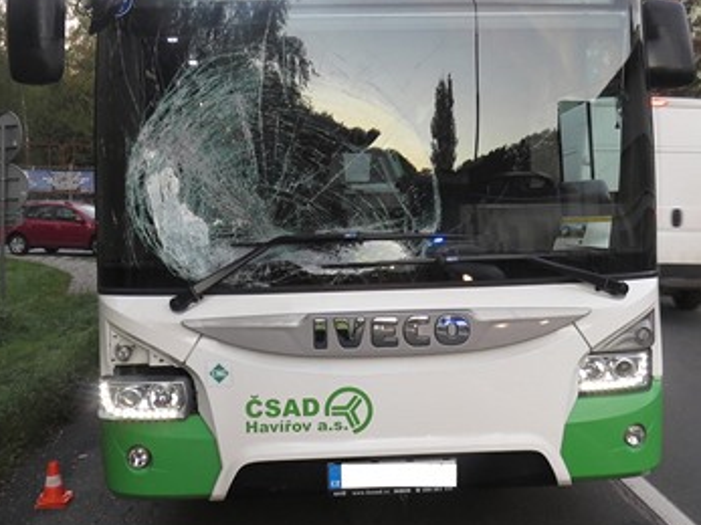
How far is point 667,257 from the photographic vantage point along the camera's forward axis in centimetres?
1103

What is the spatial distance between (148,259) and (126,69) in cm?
78

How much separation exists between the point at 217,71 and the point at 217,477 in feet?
5.33

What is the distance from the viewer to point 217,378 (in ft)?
11.3

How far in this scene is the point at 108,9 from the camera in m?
3.55

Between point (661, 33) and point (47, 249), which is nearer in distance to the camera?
point (661, 33)

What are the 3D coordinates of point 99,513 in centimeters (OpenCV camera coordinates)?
(-131, 131, 474)

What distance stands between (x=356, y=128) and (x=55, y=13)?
1.33 metres

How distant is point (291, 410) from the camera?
3455mm

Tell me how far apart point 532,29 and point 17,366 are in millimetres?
6389

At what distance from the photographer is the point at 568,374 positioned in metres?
3.52

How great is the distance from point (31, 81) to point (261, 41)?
974mm

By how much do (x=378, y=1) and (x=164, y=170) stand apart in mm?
1128

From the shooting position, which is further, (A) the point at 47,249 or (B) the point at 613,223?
(A) the point at 47,249

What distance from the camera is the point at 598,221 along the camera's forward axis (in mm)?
3632

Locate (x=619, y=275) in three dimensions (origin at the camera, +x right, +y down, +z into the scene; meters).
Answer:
(1.10, 0.05, 3.60)

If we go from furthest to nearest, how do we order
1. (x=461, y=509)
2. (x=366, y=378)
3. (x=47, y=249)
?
(x=47, y=249), (x=461, y=509), (x=366, y=378)

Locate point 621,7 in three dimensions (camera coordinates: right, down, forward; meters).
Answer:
(1.15, -1.08, 3.67)

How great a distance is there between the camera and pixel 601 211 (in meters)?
3.65

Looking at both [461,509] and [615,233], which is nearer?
[615,233]

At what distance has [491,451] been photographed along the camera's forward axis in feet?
11.6

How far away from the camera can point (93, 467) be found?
565 cm

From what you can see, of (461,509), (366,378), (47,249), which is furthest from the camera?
(47,249)
